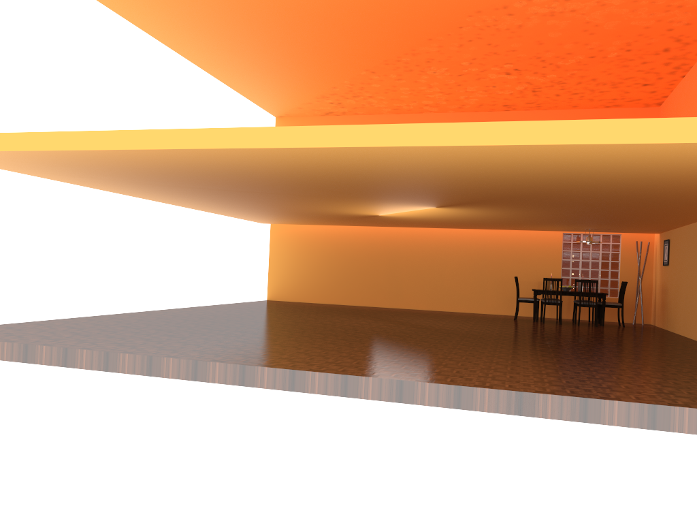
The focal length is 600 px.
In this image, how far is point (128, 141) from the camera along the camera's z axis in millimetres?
5095

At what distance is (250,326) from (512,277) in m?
6.51

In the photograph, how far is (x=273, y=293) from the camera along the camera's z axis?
13750 millimetres

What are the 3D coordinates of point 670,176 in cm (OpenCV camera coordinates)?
(277, -73, 520)

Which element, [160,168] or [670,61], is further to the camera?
[670,61]

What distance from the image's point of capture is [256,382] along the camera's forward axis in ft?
15.5

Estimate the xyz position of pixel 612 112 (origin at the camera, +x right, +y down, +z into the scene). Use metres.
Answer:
(5.20, -2.93, 11.87)

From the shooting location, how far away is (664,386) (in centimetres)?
466

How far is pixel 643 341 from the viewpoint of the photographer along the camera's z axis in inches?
321

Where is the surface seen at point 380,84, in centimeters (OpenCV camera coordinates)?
(58, -324, 1106)

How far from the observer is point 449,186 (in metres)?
6.36

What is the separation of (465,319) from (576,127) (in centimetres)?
680

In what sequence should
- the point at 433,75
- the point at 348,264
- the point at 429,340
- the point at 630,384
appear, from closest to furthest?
the point at 630,384 → the point at 429,340 → the point at 433,75 → the point at 348,264

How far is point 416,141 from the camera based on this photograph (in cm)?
442

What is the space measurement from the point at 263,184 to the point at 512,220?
4800mm

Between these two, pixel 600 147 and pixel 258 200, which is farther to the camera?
pixel 258 200

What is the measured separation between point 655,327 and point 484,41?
6.03 meters

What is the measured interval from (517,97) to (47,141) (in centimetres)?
870

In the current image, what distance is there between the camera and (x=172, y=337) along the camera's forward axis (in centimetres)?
628

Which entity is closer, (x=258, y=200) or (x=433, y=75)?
(x=258, y=200)

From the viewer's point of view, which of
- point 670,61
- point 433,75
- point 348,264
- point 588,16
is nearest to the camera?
point 588,16

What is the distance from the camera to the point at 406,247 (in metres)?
12.9

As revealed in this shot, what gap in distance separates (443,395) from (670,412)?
1.47 m
